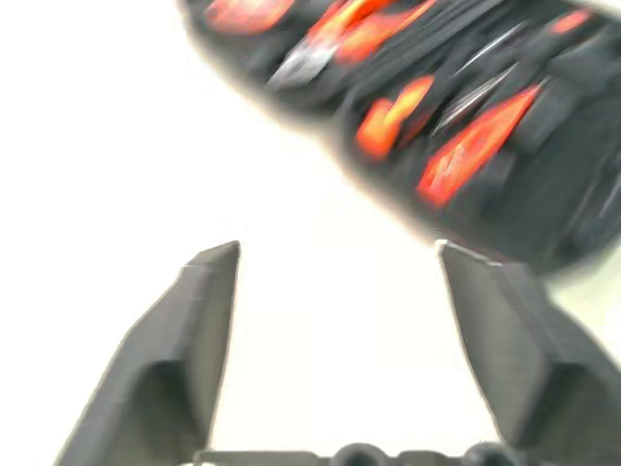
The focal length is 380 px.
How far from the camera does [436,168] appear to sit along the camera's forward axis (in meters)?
0.185

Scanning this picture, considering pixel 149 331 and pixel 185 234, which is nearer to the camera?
pixel 149 331

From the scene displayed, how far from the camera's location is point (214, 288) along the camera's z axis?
75 mm

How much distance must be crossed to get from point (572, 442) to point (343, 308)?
0.110 meters

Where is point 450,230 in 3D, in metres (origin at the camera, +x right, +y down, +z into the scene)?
(0.066, -0.002, 0.180)

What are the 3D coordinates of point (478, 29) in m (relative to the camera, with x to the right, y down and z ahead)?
(0.114, -0.139, 0.254)

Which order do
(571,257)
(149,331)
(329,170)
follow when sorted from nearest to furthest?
(149,331)
(571,257)
(329,170)

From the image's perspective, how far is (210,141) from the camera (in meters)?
0.220

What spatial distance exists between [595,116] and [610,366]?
0.223 m

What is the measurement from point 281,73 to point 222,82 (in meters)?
0.051

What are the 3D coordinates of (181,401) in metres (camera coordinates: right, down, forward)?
(-0.023, 0.030, 0.068)

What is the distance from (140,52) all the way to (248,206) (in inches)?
6.05

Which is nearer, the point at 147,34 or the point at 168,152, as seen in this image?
the point at 168,152

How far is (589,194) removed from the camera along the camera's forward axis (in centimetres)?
19.5

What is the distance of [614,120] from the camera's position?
223mm

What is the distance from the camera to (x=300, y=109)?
0.220 m

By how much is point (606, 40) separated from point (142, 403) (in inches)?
13.57

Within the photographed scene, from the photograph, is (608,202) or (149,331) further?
(608,202)

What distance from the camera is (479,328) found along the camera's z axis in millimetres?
79

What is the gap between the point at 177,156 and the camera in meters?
0.213

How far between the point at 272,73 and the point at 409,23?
10.3cm

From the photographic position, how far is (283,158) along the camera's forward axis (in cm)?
21.6

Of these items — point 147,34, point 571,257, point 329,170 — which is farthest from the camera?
point 147,34
